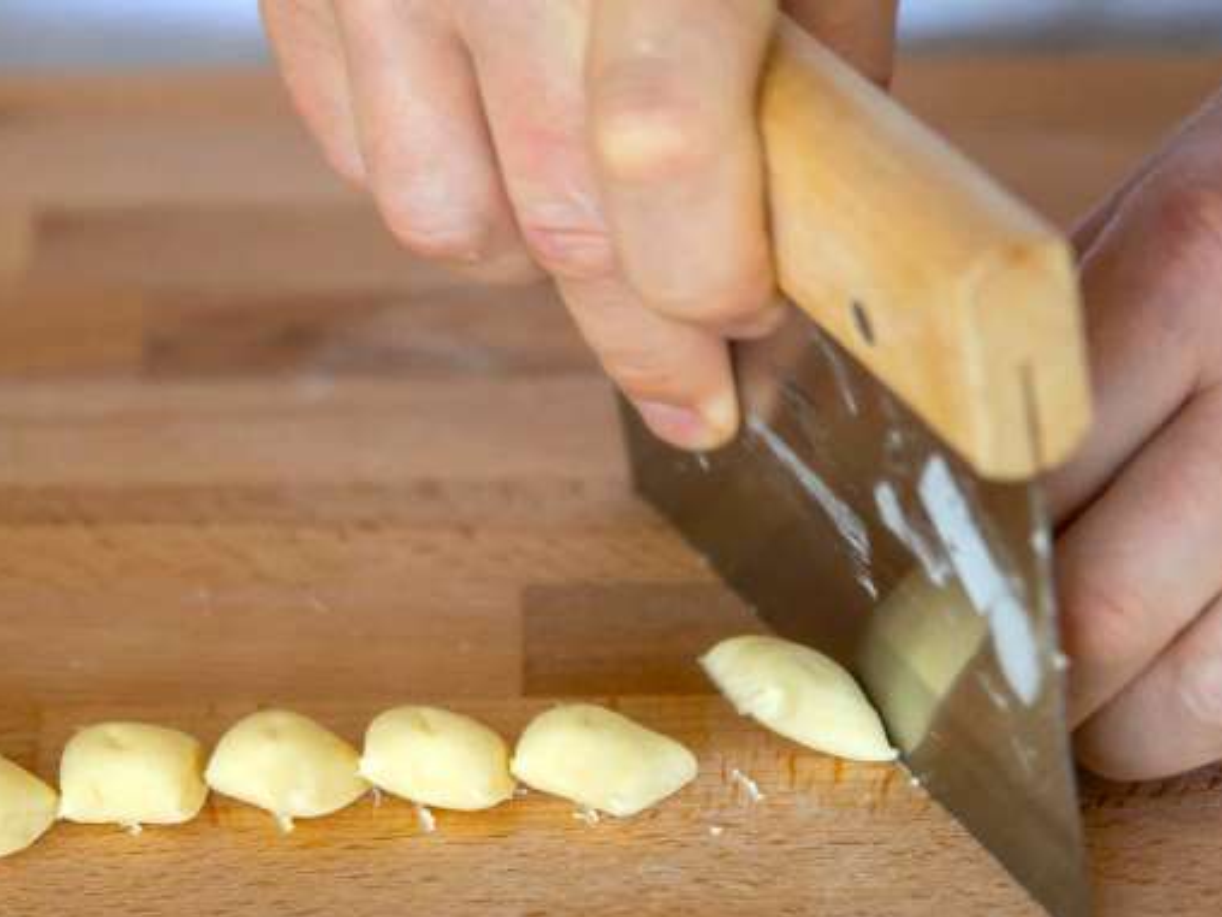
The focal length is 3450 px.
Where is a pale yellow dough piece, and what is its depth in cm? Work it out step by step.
Location: (799, 696)
Edge pixels: (710, 648), (898, 754)
Size in pixels = √((898 − 710)² + (754 − 648)²) = 216 px
Actual size ≈ 3.1 cm
Depth = focal length × actual size ÷ size in pixels = 3450 × 3.1 ÷ 216 = 49.5 cm
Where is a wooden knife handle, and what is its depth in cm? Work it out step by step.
Location: (924, 265)
Edge pixels: (770, 54), (1069, 453)
Size in pixels = √((1069 − 770)² + (453 − 54)²) = 499 px
Actual size ≈ 6.0 cm
Depth = focal length × actual size ÷ size in pixels = 3450 × 6.0 ÷ 499 = 41.5 cm
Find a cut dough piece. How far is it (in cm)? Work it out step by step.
Location: (600, 759)
Edge pixels: (515, 744), (693, 776)
Size in pixels = √((693 − 515)² + (776 − 744)²) = 181 px
Actual size ≈ 2.6 cm
Depth = focal length × actual size ÷ size in pixels = 3450 × 2.6 ÷ 181 = 49.6 cm
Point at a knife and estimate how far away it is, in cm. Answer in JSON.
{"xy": [910, 453], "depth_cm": 45.6}
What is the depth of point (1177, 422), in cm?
47.3
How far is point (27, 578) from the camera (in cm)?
54.9
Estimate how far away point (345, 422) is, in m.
0.577
